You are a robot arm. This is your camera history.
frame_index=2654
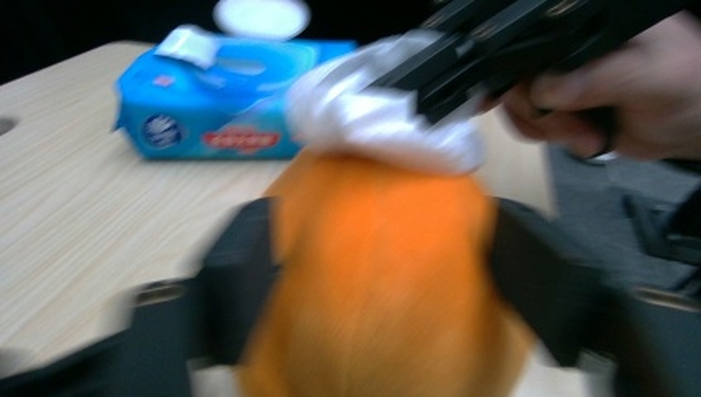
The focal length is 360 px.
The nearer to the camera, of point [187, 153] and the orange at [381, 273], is the orange at [381, 273].
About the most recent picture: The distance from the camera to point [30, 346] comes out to 18.3cm.
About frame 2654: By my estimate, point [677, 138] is 16.4cm from the camera.
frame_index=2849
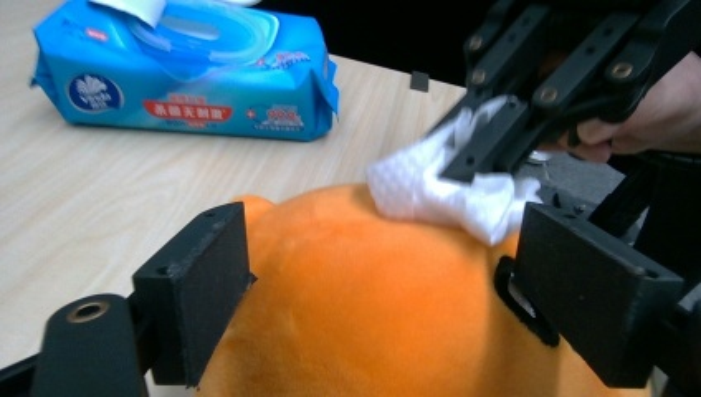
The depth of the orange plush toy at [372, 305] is 9.8cm.
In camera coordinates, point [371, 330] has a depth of 9.6cm.
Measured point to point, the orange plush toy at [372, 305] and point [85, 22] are 28.1cm apart.
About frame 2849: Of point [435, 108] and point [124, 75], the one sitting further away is point [435, 108].
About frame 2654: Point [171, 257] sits 22.7cm from the camera.
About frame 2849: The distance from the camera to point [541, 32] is 14.0cm.
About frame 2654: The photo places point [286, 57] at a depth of 32.7cm.
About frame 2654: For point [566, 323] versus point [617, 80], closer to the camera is point [566, 323].
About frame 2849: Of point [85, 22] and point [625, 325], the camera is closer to point [625, 325].
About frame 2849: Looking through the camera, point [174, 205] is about 22.4cm away.
